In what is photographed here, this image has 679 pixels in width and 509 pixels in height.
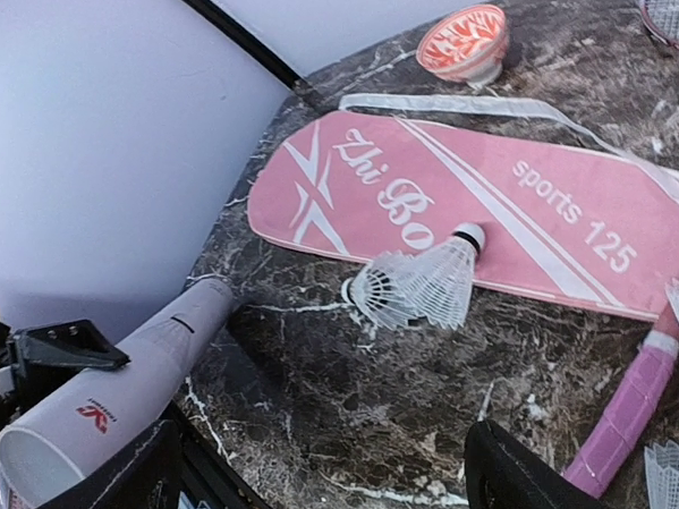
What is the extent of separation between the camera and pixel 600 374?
195mm

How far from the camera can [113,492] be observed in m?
0.057

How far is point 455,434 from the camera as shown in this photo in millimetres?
242

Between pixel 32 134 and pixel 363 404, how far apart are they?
700mm

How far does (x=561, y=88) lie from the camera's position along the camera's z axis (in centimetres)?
31.2

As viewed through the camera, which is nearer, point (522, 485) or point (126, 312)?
point (522, 485)

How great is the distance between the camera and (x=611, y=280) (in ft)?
0.685

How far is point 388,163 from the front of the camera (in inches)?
16.92

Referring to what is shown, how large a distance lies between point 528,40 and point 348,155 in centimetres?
27.5

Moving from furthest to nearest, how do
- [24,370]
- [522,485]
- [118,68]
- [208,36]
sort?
[208,36]
[118,68]
[24,370]
[522,485]

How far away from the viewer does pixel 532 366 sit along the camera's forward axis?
229 mm

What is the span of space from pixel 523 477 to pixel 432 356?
22.6 centimetres

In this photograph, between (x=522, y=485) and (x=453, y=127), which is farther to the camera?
(x=453, y=127)

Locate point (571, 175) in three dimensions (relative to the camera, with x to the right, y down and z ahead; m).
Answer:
(0.177, -0.059, 0.255)

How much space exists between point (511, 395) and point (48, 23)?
2.989 feet

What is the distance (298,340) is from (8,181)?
0.588 metres

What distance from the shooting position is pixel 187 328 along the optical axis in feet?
1.101

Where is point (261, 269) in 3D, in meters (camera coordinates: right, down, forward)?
(-0.107, 0.020, 0.525)

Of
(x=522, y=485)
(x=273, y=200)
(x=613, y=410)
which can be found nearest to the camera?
(x=522, y=485)

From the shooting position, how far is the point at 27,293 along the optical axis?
53.2 cm

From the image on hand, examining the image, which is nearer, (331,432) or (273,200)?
(331,432)

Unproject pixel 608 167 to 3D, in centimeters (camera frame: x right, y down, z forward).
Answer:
(19.9, -6.3, 23.5)

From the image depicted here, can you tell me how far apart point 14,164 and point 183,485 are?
0.598 meters
